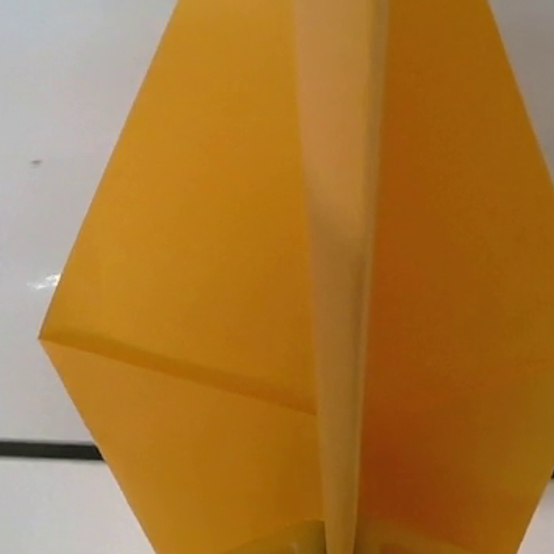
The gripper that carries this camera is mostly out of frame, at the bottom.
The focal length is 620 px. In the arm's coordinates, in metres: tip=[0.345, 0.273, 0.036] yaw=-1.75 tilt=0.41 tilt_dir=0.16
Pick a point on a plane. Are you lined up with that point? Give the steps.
Plane: at (219, 301)
Spot straight below the gripper: (356, 493)
Offset right in the image ≈ -0.019 m
Offset up in the image ≈ 0.038 m
Image right, in the arm's axes = (cos(yaw), sin(yaw)) = (cos(-1.75), sin(-1.75)) = (-0.178, -0.984)
Image up, in the arm's axes = (-sin(yaw), cos(yaw)) = (0.984, -0.178)
Move = offset right × image right + offset up × image up = -0.019 × (-0.178, -0.984) + 0.038 × (0.984, -0.178) = (0.041, 0.012) m
New position = tip + move = (0.345, 0.273) + (0.041, 0.012) = (0.386, 0.285) m
Length of the move = √(0.041² + 0.012²) = 0.043 m
Lined up (within 0.02 m)? 0.043 ≥ 0.02, so no
